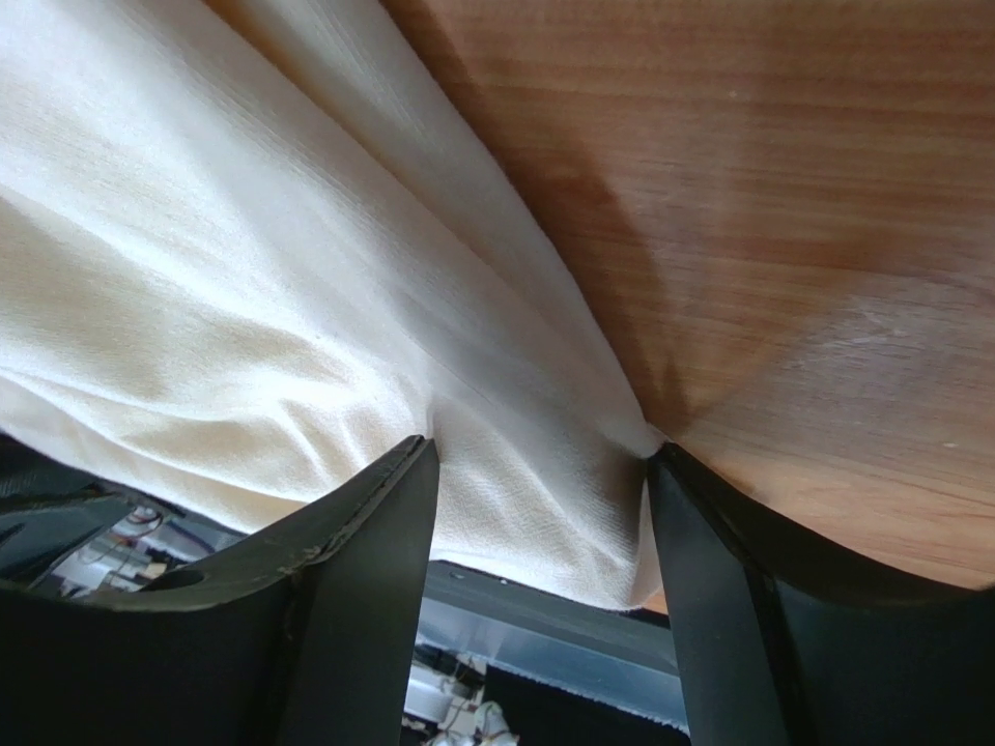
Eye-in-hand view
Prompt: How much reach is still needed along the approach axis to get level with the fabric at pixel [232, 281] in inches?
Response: 0.4

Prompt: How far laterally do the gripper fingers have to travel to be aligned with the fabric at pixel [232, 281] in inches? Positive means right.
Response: -2.3

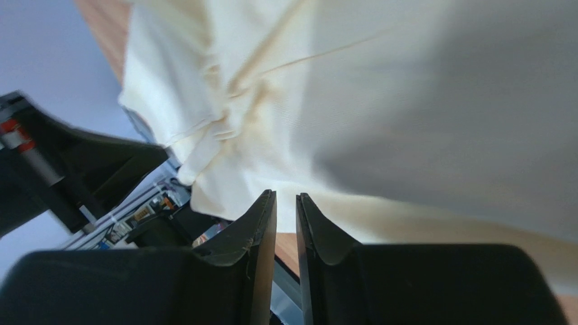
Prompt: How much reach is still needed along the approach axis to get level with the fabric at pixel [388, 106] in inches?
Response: 0.4

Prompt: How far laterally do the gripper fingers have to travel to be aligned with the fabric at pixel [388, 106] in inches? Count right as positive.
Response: 1.7

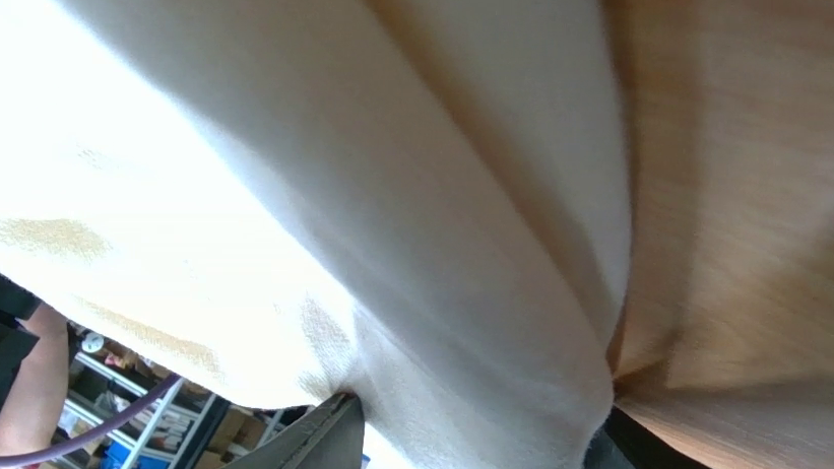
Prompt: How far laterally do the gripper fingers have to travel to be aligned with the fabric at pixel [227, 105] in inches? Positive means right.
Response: -1.0

